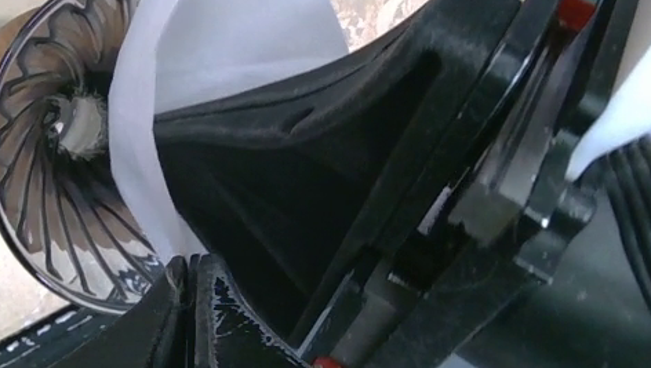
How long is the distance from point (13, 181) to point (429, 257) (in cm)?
11.5

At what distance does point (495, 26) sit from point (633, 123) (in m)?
0.024

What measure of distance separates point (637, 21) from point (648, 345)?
0.177 feet

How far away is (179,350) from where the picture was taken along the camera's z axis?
0.297 feet

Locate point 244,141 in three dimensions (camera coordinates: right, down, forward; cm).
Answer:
(-1.9, -1.0, 13.4)

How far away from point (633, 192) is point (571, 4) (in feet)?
0.110

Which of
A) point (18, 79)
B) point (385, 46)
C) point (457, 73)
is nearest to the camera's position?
point (457, 73)

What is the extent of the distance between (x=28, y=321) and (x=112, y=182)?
0.178 m

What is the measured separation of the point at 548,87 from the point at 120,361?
76mm

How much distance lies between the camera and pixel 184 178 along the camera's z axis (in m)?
0.158

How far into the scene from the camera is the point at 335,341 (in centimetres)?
13.1

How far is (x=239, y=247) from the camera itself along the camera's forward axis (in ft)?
0.515

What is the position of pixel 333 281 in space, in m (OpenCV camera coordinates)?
(0.001, 0.021, 0.129)

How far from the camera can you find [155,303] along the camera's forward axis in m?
0.107

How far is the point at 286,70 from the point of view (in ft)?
0.556

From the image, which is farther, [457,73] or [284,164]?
[284,164]

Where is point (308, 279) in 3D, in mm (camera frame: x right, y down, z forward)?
(-5, 23, 144)

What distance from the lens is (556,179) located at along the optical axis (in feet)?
0.280

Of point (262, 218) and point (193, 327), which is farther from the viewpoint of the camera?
point (262, 218)

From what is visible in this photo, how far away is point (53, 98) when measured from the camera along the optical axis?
0.199 meters

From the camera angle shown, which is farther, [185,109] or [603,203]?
[185,109]

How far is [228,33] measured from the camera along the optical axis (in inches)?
6.29

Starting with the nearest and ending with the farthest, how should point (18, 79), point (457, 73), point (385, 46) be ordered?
1. point (457, 73)
2. point (385, 46)
3. point (18, 79)
